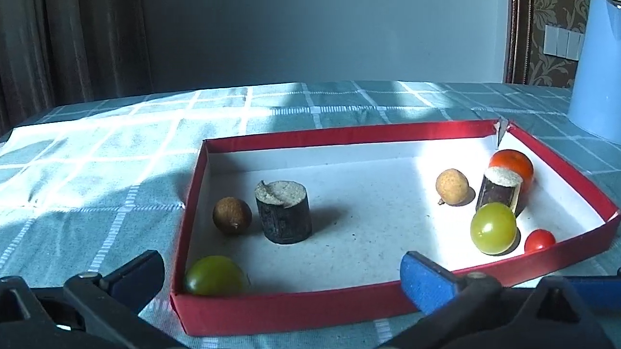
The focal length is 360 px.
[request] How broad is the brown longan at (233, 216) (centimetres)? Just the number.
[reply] 2.6
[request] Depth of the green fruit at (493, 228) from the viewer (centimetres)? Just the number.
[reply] 19.5
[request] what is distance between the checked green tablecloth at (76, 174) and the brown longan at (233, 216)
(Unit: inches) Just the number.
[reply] 8.3
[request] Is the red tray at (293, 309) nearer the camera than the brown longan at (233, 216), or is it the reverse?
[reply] red tray
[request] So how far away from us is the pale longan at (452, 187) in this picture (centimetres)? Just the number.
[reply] 25.5
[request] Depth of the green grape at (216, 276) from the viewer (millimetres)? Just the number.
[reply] 166
